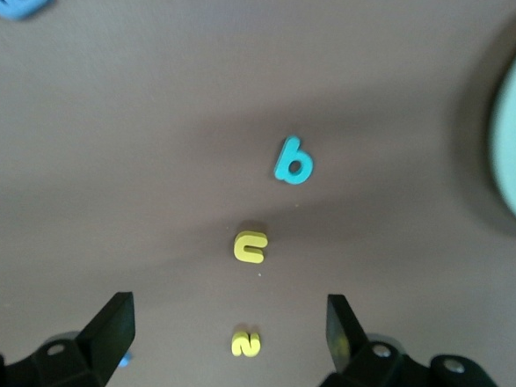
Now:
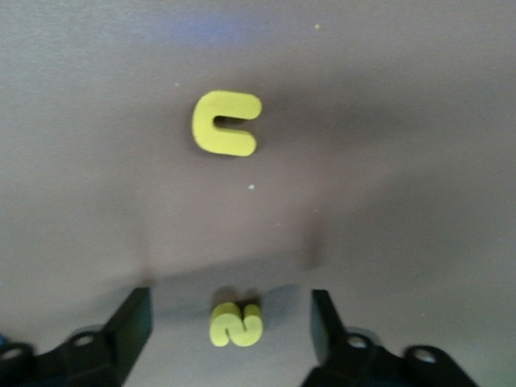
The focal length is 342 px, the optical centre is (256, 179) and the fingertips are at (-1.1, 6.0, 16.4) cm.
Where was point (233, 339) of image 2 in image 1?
[244, 352]
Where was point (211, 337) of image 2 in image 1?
[231, 350]
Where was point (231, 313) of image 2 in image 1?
[243, 337]
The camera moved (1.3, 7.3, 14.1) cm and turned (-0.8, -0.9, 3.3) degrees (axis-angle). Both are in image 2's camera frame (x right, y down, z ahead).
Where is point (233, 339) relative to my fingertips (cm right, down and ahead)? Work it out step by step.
In image 1: (244, 352)
Lens distortion: small
Corrected for the turn = (244, 352) rotated by (0.8, 0.9, -3.3) degrees = (259, 346)
Disparity in x = 259 - 233 = 26 px
Pixels from centre = 259 - 256 = 3 px
Depth = (focal length · move right - pixels from centre · move ahead) / disparity = (342 · 1.3 - 3 · 14.1) / 26 = (444.6 - 42.3) / 26 = 402.3 / 26 = 15.5 cm
Right of the camera ≈ -1.0 cm
Down from the camera ≈ 7.4 cm
From the fingertips = (right, down, depth) - fingertips = (-1.0, 7.4, 15.5) - (-1.1, 6.0, 16.4) = (0.1, 1.4, -0.9) cm
Would closing now pinch that exact spot? maybe
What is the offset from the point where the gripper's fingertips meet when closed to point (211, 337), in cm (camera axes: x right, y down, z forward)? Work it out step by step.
In image 1: (231, 350)
Lens distortion: small
Corrected for the turn = (231, 350) rotated by (0.8, 0.9, -3.3) degrees = (246, 345)
Disparity in x = 246 - 211 = 35 px
Pixels from centre = 246 - 256 = -10 px
Depth = (focal length · move right - pixels from centre · move ahead) / disparity = (342 · 1.3 - (-10) · 14.1) / 35 = (444.6 - (-141)) / 35 = 585.6 / 35 = 16.7 cm
Right of the camera = (x - centre x) · depth / focal length = (211 - 256) · 16.7 / 342 = -2.2 cm
Down from the camera = (y - centre y) · depth / focal length = (337 - 179) · 16.7 / 342 = 7.7 cm
From the fingertips = (right, down, depth) - fingertips = (-2.2, 7.7, 16.7) - (-1.1, 6.0, 16.4) = (-1.1, 1.7, 0.3) cm
Would closing now pinch that exact spot? no
